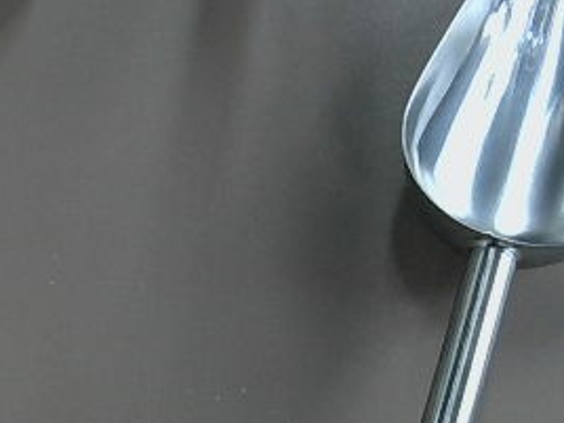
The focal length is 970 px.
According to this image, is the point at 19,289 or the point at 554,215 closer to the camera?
the point at 554,215

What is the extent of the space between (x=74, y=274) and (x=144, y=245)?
3.2cm

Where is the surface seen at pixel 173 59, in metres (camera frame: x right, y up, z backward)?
(-0.049, 0.068, -0.451)

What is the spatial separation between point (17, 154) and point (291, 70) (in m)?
0.13

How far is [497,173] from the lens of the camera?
40.1 cm

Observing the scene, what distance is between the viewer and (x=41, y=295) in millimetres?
415

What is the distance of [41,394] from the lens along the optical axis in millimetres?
401

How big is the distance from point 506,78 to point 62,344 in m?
0.22

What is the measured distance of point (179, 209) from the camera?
427mm

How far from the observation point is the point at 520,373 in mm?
399

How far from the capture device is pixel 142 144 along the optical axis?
0.44 metres

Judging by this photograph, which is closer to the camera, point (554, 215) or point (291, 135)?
point (554, 215)

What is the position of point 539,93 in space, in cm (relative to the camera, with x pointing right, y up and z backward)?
(10.8, 4.9, -41.8)

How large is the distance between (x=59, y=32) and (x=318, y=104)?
0.12 m

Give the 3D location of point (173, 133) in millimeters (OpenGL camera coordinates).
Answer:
(-48, 34, -439)

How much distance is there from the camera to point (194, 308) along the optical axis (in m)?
0.41

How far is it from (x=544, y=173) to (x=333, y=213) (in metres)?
0.09

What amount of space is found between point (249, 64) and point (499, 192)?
0.13 meters

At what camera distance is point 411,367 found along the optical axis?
1.315 ft

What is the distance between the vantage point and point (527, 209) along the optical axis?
0.39 meters
